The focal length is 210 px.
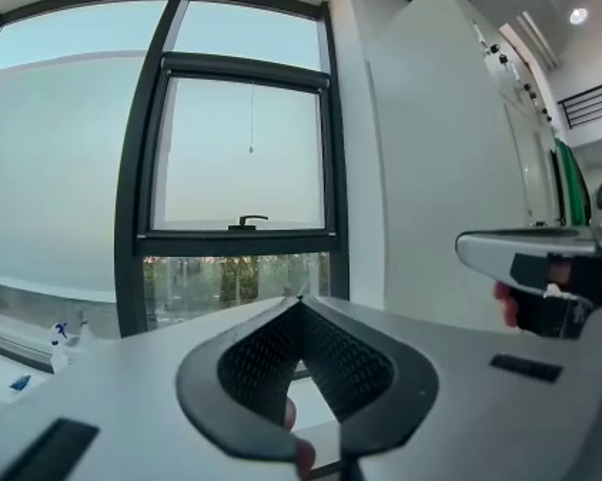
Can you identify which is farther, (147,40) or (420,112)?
(147,40)

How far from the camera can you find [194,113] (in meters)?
0.81

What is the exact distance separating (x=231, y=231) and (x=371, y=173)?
0.60 meters

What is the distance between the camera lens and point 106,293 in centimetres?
73.1

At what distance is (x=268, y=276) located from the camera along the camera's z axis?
1008 mm

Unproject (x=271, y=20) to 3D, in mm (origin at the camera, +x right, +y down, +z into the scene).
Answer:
(-178, -1333, 893)

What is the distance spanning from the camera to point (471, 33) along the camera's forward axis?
285 millimetres

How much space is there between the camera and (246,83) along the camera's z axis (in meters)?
0.88

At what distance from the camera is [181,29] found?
0.73 m

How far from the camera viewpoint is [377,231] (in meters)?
0.77

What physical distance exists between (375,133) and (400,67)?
250mm

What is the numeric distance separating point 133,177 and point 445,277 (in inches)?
42.22

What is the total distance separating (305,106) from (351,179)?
0.48m

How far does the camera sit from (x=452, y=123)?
0.42 meters

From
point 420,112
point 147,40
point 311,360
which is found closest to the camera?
point 311,360

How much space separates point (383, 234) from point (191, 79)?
1.12 meters

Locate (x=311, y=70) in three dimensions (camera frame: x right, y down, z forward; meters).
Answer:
(0.061, -0.868, 0.893)

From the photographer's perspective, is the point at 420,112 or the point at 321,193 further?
the point at 321,193

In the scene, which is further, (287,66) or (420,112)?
(287,66)

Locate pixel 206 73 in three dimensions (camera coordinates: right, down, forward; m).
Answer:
(-0.440, -0.745, 0.743)

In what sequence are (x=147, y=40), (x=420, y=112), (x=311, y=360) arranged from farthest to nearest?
(x=147, y=40) > (x=420, y=112) > (x=311, y=360)

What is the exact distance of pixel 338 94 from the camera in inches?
36.43

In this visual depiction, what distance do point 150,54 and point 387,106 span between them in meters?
1.05
